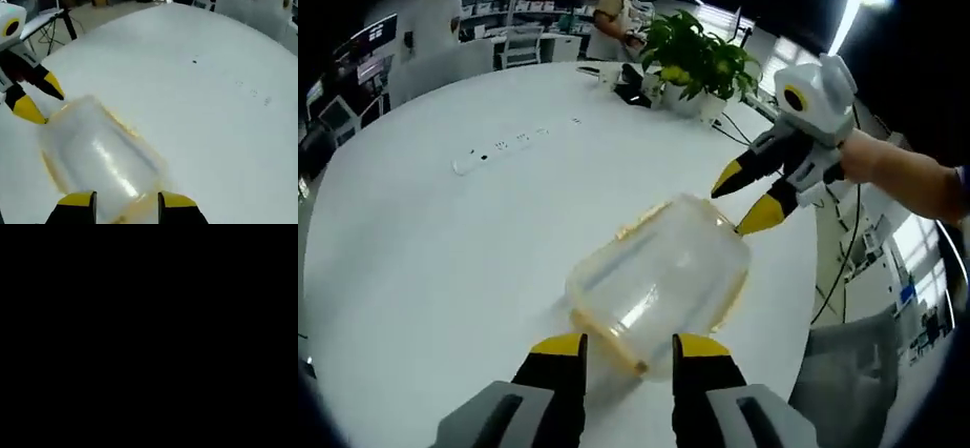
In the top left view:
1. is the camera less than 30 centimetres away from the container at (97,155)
yep
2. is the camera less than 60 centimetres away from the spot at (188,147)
yep
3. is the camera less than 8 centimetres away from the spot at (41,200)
nope
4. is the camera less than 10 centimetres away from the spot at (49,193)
nope
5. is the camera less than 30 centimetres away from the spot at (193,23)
nope
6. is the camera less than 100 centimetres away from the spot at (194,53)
yep
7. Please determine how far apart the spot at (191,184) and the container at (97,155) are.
15.6 centimetres
